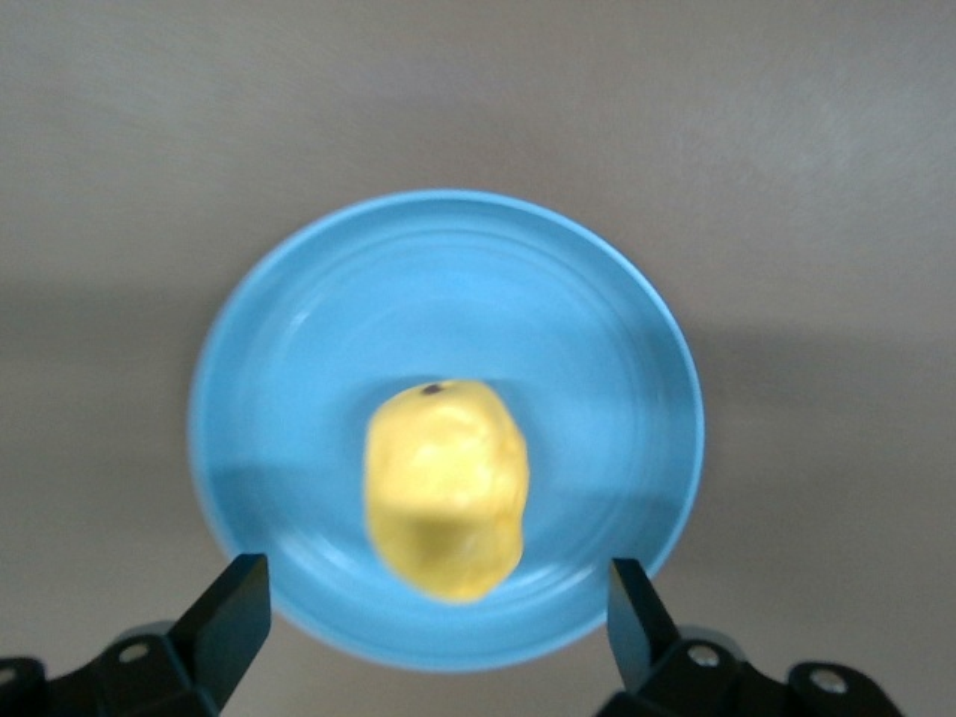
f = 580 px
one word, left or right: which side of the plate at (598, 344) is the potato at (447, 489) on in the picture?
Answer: Left
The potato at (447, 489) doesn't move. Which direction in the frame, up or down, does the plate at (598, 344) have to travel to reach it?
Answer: Down
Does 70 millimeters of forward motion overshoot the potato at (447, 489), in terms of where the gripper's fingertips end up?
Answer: Yes
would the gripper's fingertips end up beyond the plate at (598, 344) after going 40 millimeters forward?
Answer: No
